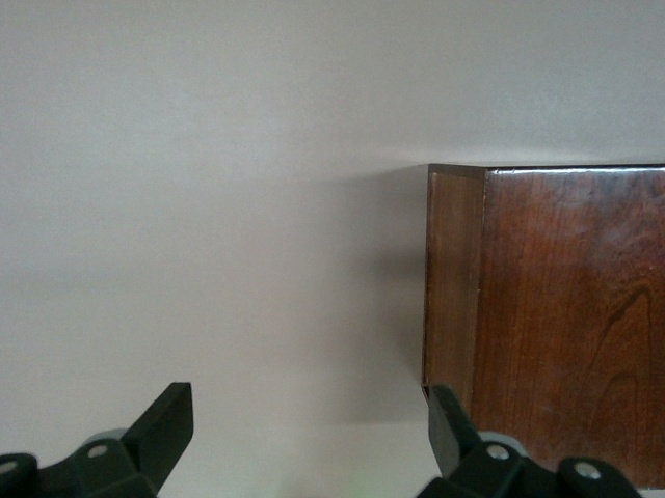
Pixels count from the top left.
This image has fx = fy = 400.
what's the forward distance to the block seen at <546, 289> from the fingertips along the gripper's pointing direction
21.3cm
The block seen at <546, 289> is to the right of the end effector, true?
Yes
